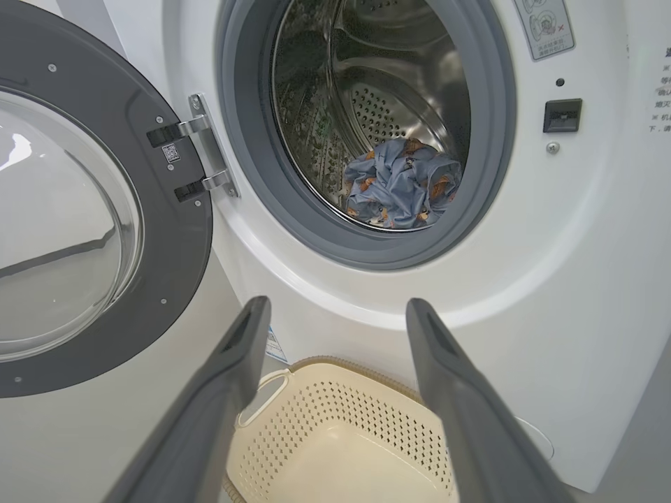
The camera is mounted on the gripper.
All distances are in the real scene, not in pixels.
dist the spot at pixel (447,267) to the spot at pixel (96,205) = 15.2 in
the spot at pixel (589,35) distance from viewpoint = 7.7 in
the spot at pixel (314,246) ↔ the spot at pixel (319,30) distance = 14.0 in
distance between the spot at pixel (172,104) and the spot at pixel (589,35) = 16.1 in
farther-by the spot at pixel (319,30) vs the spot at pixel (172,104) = 5.0 in
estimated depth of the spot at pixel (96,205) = 14.6 in
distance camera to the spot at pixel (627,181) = 8.3 in
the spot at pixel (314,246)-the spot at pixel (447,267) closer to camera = the spot at pixel (447,267)
